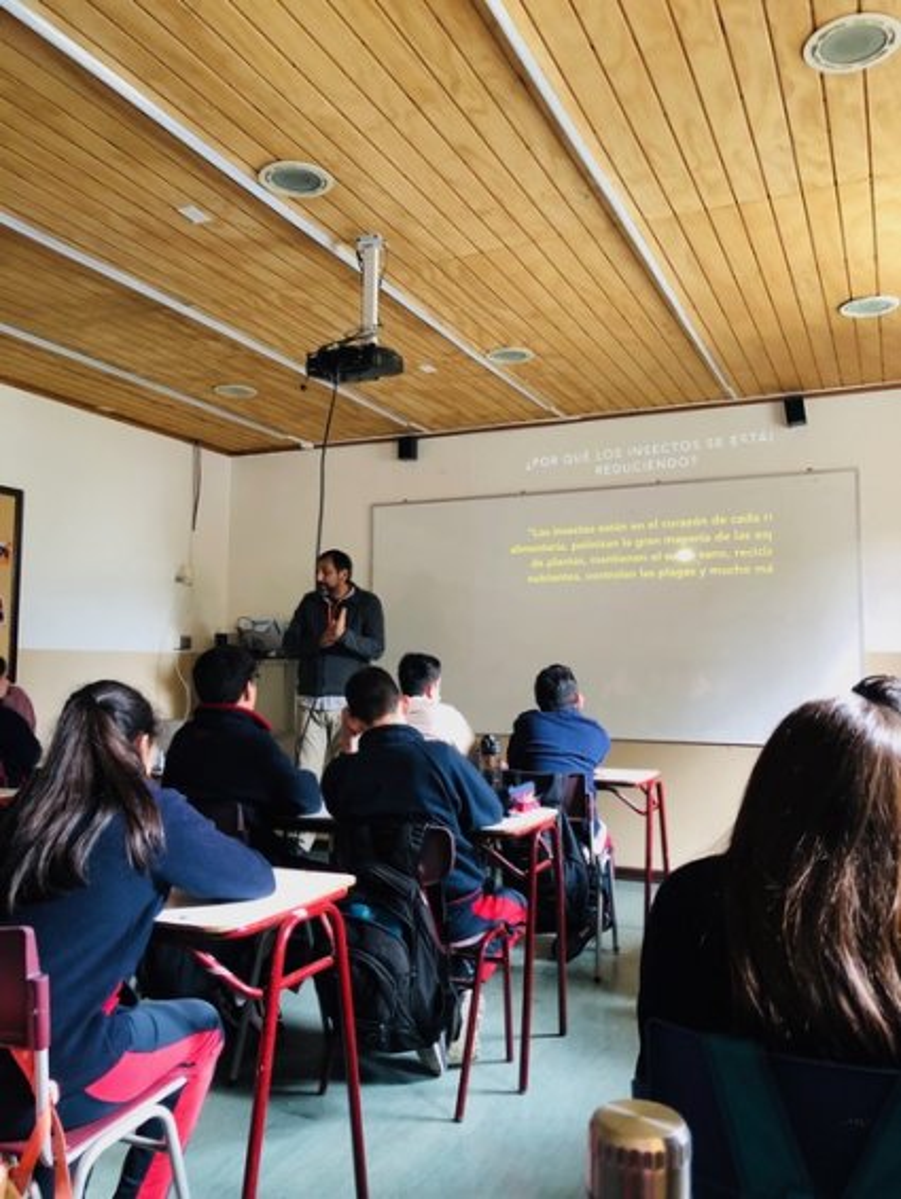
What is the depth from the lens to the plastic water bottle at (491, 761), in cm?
369.7
